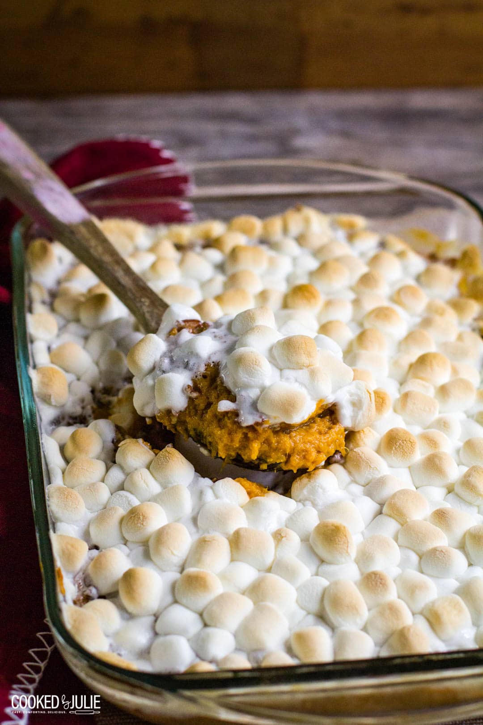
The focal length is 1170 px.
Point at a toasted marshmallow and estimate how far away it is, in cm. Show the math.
Position in the image: (85, 629)
Edge pixels: (65, 606), (104, 650)
Apparent size = √((104 - 65)² + (650 - 606)²) = 59 px
True size ≈ 1.7 cm
Depth = focal length · true size / apparent size = 1170 · 1.7 / 59 = 33.7 cm
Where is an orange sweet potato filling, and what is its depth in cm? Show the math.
Position in the image: (255, 436)
Edge pixels: (159, 412), (342, 450)
Apparent size = √((342 - 159)² + (450 - 412)²) = 187 px
True size ≈ 6.1 cm
Depth = focal length · true size / apparent size = 1170 · 6.1 / 187 = 38.2 cm
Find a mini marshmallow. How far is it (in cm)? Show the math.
Position in the image: (345, 604)
Edge pixels: (332, 582), (359, 629)
Apparent size = √((359 - 332)² + (629 - 582)²) = 54 px
True size ≈ 1.6 cm
Depth = focal length · true size / apparent size = 1170 · 1.6 / 54 = 34.7 cm
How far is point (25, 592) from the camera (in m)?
0.379
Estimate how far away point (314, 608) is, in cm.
35.1
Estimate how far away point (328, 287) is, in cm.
47.4
